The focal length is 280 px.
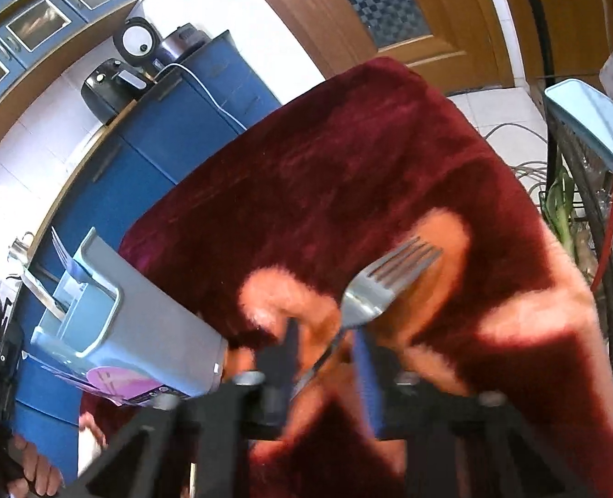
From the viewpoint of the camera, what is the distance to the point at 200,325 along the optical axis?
182mm

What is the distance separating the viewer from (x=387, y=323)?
125 mm

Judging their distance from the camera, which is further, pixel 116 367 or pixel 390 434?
pixel 116 367

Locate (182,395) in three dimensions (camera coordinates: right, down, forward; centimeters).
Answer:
(-8.6, 9.9, 16.0)

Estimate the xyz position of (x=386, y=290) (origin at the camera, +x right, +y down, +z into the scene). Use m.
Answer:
(0.032, 0.017, 0.111)

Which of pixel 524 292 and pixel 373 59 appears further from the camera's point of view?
pixel 373 59

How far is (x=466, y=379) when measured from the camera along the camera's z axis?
8.2 cm

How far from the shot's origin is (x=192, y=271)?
239 mm

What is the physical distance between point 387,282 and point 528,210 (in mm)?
78

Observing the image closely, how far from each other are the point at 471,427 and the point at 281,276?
0.129 meters

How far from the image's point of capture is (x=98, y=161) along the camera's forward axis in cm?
63.6

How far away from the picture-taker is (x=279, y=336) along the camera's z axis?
0.547 ft

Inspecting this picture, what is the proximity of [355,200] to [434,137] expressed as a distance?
0.063 metres

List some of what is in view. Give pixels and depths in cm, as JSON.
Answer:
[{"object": "table", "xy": [369, 156], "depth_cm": 17.3}]

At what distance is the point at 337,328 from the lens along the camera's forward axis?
143 millimetres

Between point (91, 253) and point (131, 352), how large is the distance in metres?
0.060

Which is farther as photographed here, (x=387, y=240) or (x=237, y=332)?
(x=237, y=332)

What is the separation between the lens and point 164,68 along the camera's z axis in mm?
948
